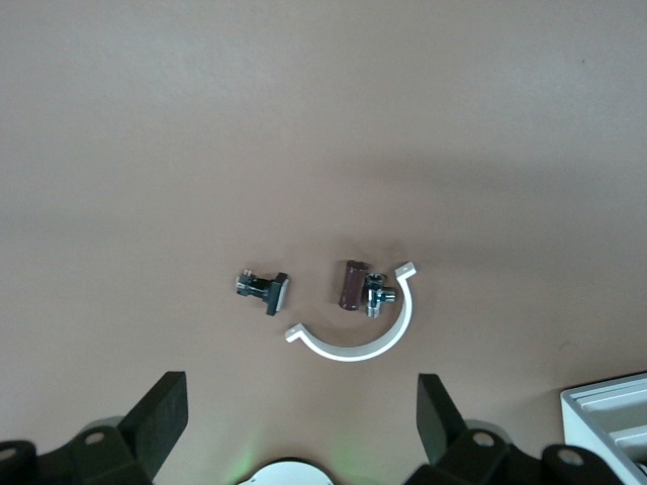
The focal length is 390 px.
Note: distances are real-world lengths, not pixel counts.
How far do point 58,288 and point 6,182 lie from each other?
0.15 metres

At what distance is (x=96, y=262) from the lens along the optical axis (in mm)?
516

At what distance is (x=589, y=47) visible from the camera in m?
0.44

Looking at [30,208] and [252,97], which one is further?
[30,208]

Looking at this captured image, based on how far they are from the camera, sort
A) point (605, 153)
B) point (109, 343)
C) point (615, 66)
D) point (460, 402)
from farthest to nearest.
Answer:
1. point (460, 402)
2. point (109, 343)
3. point (605, 153)
4. point (615, 66)

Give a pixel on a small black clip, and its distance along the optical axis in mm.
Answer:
[264, 289], 508 mm

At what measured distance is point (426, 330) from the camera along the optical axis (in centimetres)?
55.8

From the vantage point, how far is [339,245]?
51.3 centimetres

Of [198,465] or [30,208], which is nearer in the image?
[30,208]

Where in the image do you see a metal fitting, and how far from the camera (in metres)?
(374,296), 0.518 metres

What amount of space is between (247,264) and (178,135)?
17.9 cm

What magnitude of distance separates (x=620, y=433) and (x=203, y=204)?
0.62m

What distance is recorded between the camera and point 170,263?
1.698 feet

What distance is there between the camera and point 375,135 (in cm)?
46.8

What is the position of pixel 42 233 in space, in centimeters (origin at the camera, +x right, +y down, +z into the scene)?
(-36.6, -1.7, 50.1)

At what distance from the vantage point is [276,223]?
19.77 inches

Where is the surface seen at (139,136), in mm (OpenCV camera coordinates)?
(-223, -131, 463)

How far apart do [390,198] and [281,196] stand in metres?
0.14

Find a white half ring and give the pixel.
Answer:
(376,349)

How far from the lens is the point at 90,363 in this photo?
56.7 cm
